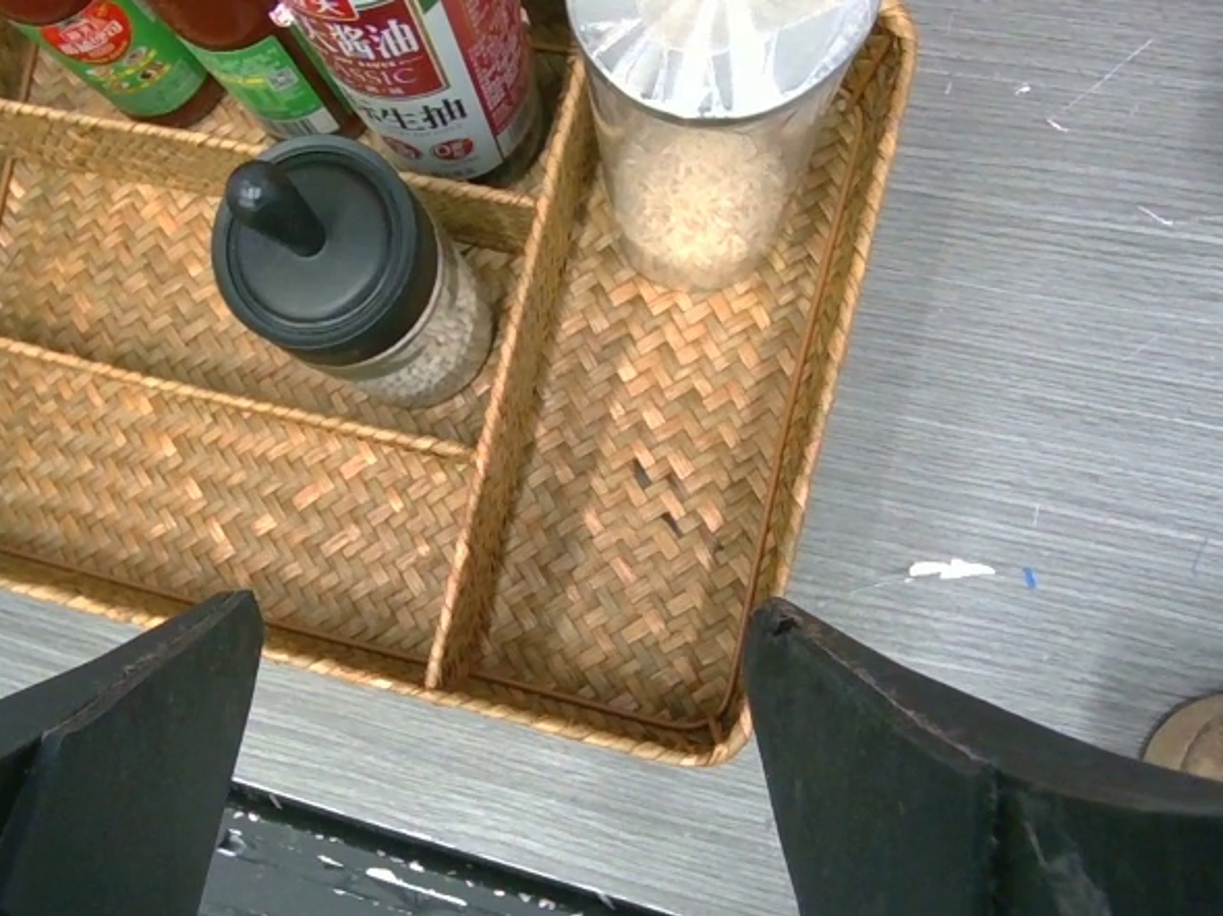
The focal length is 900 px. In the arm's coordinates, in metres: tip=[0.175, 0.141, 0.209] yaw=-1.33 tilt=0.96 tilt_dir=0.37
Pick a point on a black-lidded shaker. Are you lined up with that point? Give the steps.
Black-lidded shaker: pixel (345, 258)
Where the gripper would land if lowered vertically: (593, 591)
Gap right in the picture: about -0.058 m
Gap up in the picture: about 0.094 m
Picture right, in the arm's axes = (cos(yaw), sin(yaw)) = (cos(-1.33), sin(-1.33)) = (0.238, -0.971)
Picture up, in the arm's axes = (-sin(yaw), cos(yaw)) = (0.971, 0.238)
Move = gap right * picture right + gap up * picture up = -0.058 * (0.238, -0.971) + 0.094 * (0.971, 0.238) = (0.077, 0.079) m
Target = tip + move = (0.175, 0.141) + (0.077, 0.079) = (0.252, 0.220) m
Length of the move = sqrt(0.077^2 + 0.079^2) = 0.110 m
Lined up (within 0.02 m)? 0.110 >= 0.02, so no
